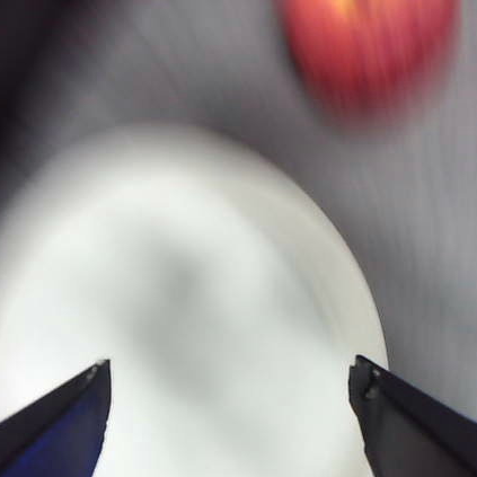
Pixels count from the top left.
the apple at pixel x=370, y=44 approach depth from fingertips - 11.3 centimeters.
TCP correction for the apple at pixel x=370, y=44 - Right 5.3 centimeters / up 8.4 centimeters.
the plate at pixel x=167, y=339 offset left or right of the jaws - Left 3.5 centimeters.
the plate at pixel x=167, y=339 z distance from camera - 26.7 centimeters.
